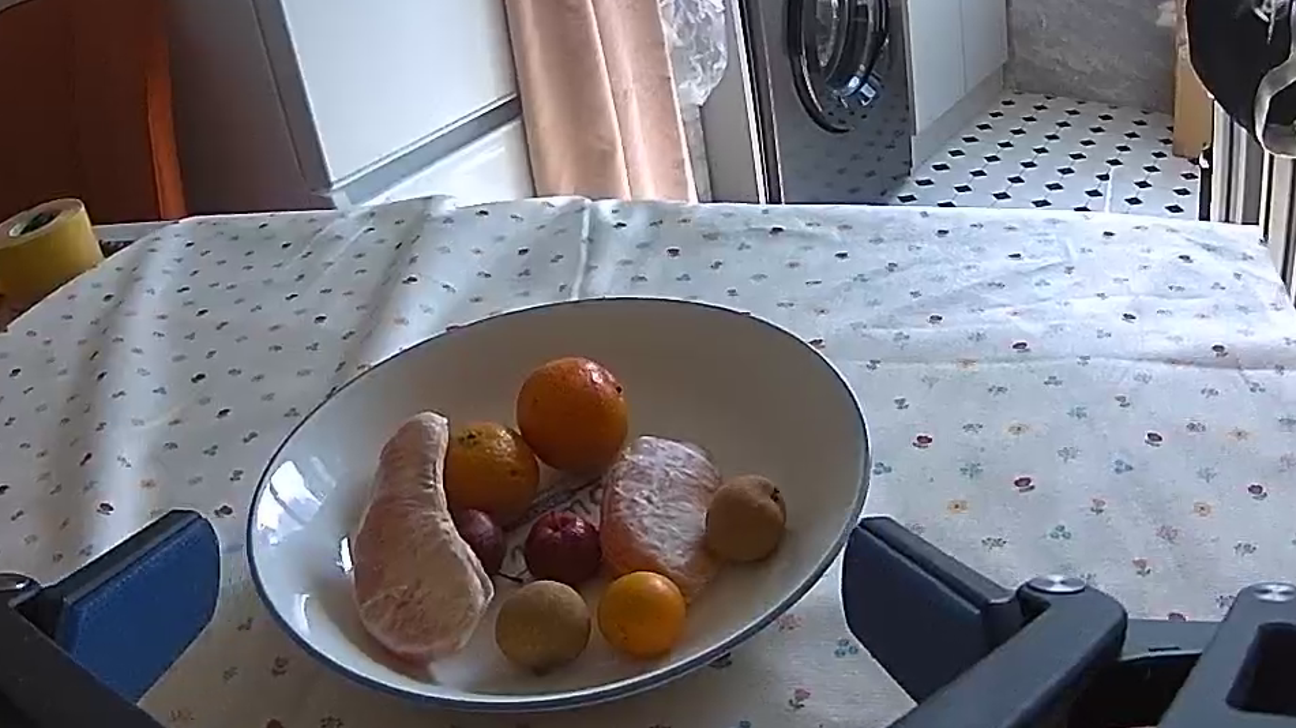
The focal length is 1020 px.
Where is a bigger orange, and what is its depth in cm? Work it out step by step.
Position in the image: (571, 413)
Edge pixels: (534, 455), (614, 375)
Apparent size = √((614 - 534)² + (455 - 375)²) = 113 px
Actual size ≈ 4.0 cm
Depth = focal length · actual size / apparent size = 1020 · 4.0 / 113 = 36.1 cm
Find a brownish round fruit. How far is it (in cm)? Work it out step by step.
Position in the image: (747, 517)
Edge pixels: (746, 475), (746, 563)
Apparent size = 563 - 475 = 88 px
Actual size ≈ 2.8 cm
Depth = focal length · actual size / apparent size = 1020 · 2.8 / 88 = 32.5 cm
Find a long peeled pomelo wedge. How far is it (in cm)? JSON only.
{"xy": [417, 558], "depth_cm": 30.3}
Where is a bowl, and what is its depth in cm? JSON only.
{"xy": [823, 387], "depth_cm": 33.9}
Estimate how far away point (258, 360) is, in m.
0.512
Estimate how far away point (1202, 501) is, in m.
0.285
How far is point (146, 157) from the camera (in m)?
1.158
